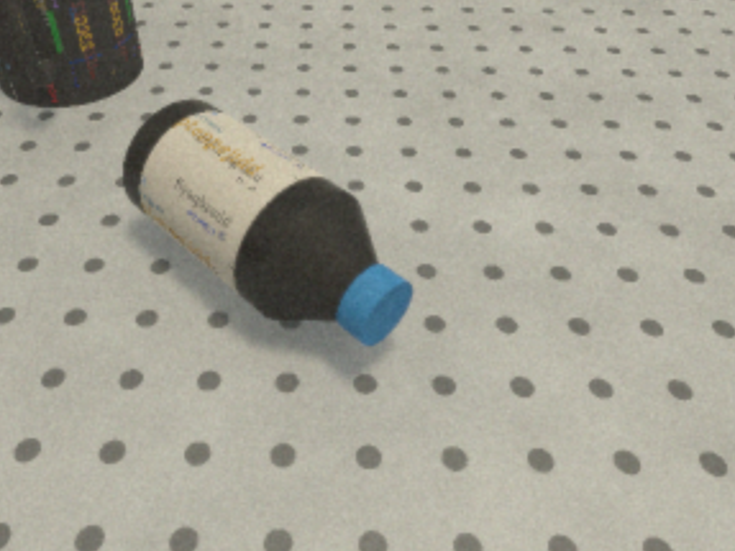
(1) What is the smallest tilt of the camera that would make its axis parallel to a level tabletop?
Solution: About 47°.
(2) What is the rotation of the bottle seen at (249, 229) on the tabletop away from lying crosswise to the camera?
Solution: About 43°.
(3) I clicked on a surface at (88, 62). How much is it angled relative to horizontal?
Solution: About 90°.
